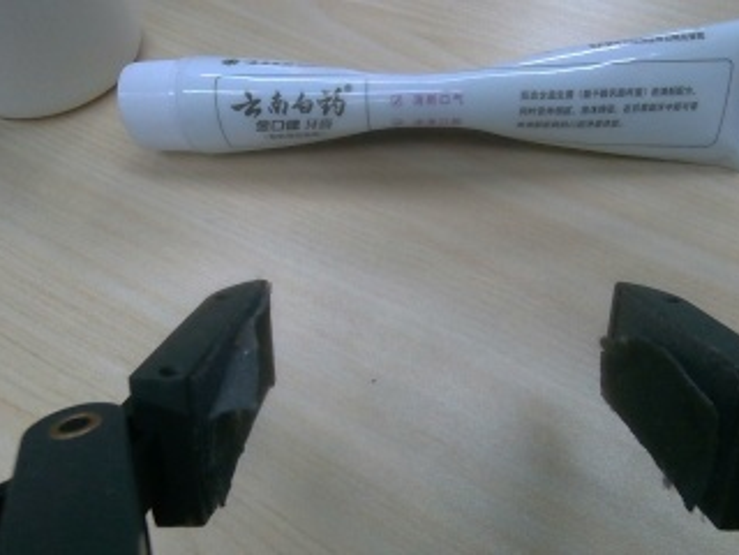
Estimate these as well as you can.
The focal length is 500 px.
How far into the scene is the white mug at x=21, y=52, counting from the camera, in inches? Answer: 6.3
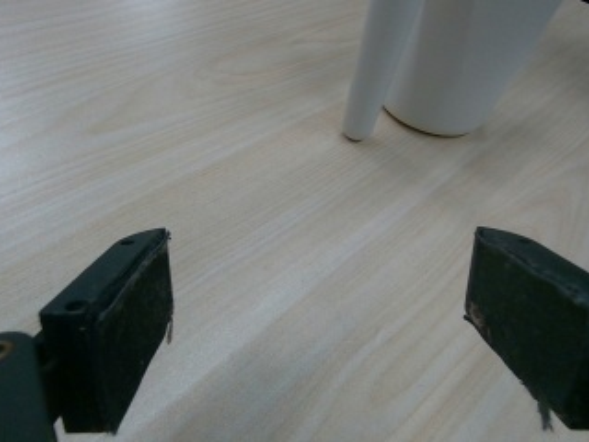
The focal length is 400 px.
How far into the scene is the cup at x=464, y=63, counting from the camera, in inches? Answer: 8.4
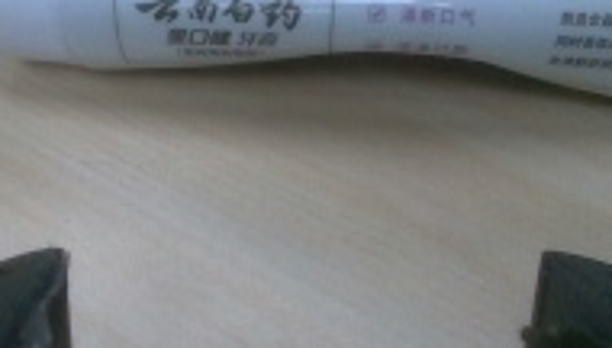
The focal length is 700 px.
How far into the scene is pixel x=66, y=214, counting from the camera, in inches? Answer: 5.7
